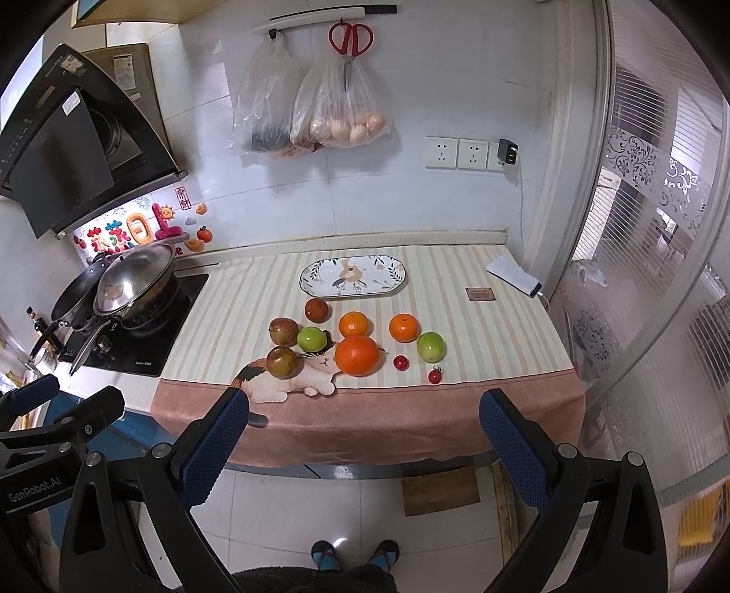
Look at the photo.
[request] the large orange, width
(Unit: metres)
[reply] roughly 0.086 m
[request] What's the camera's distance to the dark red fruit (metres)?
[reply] roughly 0.631 m
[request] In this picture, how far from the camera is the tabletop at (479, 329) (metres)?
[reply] roughly 0.606 m
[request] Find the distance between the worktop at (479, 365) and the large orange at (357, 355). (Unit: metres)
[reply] roughly 0.254 m
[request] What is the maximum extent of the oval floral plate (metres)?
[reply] roughly 0.278 m
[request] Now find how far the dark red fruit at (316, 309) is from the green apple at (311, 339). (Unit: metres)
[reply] roughly 0.082 m
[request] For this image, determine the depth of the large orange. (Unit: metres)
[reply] roughly 0.522 m
